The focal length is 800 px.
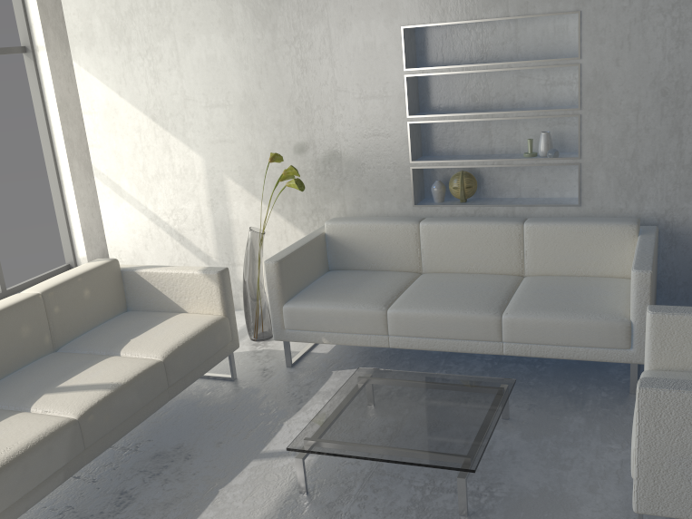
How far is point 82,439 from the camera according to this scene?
3.08 metres

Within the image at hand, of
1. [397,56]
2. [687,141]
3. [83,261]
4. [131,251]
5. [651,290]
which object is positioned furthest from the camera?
[83,261]

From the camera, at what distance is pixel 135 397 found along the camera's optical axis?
11.0 ft

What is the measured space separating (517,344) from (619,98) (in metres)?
1.37

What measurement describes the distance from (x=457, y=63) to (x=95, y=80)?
2309mm

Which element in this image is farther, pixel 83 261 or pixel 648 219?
pixel 83 261

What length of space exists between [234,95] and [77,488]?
2.52 metres

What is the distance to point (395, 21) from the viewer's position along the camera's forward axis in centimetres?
437

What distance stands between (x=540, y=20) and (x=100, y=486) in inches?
124

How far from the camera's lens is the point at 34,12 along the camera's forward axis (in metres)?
6.13

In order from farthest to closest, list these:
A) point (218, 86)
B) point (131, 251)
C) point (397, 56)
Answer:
1. point (131, 251)
2. point (218, 86)
3. point (397, 56)

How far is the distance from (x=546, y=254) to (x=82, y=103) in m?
3.12

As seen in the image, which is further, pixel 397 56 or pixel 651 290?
pixel 397 56

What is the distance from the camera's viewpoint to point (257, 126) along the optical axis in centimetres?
486

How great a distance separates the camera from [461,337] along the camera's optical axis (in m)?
3.81

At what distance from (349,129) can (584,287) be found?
161cm

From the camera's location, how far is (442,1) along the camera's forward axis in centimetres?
425

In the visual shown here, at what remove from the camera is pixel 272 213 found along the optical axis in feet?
16.4

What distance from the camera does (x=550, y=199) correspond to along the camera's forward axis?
4.49 m

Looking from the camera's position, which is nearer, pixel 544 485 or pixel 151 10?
pixel 544 485

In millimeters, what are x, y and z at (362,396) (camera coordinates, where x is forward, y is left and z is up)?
(3409, -70, -582)

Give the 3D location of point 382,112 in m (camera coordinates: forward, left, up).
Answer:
(4.54, -0.20, 0.82)

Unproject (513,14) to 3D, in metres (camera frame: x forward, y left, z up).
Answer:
(4.13, -0.85, 1.24)
